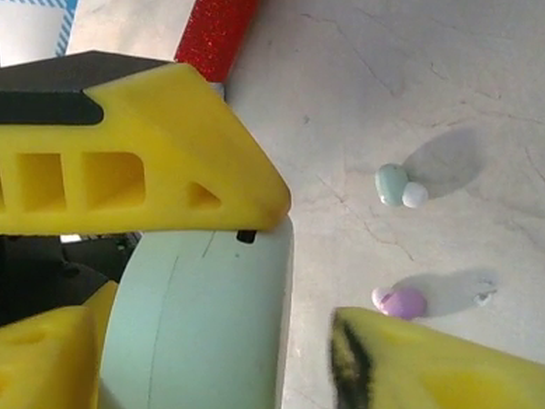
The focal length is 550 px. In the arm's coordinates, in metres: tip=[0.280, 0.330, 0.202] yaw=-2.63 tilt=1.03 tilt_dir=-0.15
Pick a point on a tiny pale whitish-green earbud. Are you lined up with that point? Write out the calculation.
Tiny pale whitish-green earbud: pixel (395, 184)
Going straight down, the gripper lands at: (212, 335)
Error right in the image: about -0.084 m, after correcting for the viewing angle (in raw pixels, the point is right of the landing spot)
Error up in the image: about 0.023 m
Image right, in the arm's axes = (cos(yaw), sin(yaw)) = (cos(-2.63), sin(-2.63)) = (-0.872, -0.490)
Image up, in the arm's axes = (-sin(yaw), cos(yaw)) = (0.490, -0.872)
Move = error right * image right + error up * image up = -0.084 * (-0.872, -0.490) + 0.023 * (0.490, -0.872) = (0.085, 0.021) m
New position = tip + move = (0.280, 0.330) + (0.085, 0.021) = (0.365, 0.351) m
Distance to move = sqrt(0.085^2 + 0.021^2) = 0.088 m
Lined up (within 0.02 m)? 0.088 >= 0.02, so no
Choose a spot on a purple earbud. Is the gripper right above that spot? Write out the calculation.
Purple earbud: pixel (402, 304)
Going straight down, the gripper lands at: (212, 335)
Error right in the image: about -0.086 m, after correcting for the viewing angle (in raw pixels, the point is right of the landing spot)
Error up in the image: about -0.035 m, after correcting for the viewing angle (in raw pixels, the point is above the landing spot)
Image right, in the arm's axes = (cos(yaw), sin(yaw)) = (cos(-2.63), sin(-2.63)) = (-0.872, -0.490)
Image up, in the arm's axes = (-sin(yaw), cos(yaw)) = (0.490, -0.872)
Move = error right * image right + error up * image up = -0.086 * (-0.872, -0.490) + (-0.035) * (0.490, -0.872) = (0.058, 0.073) m
New position = tip + move = (0.280, 0.330) + (0.058, 0.073) = (0.338, 0.403) m
Distance to move = sqrt(0.058^2 + 0.073^2) = 0.093 m
Lined up (within 0.02 m)? 0.093 >= 0.02, so no
